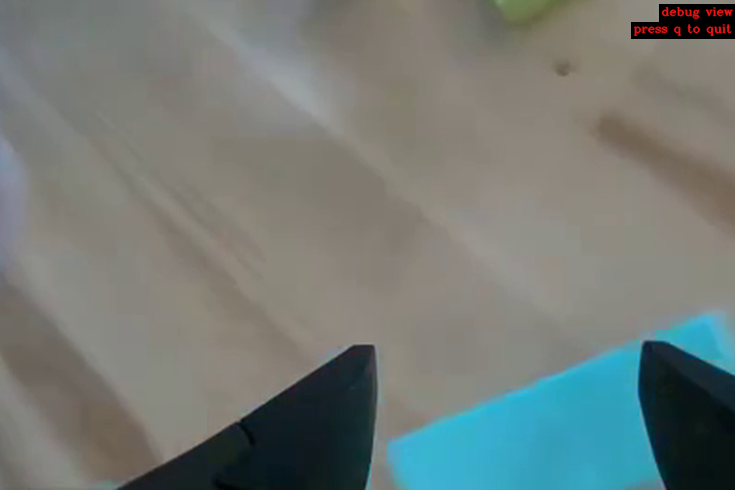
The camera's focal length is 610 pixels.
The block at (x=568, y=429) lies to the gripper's right.
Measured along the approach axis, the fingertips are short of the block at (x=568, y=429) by two centimetres.
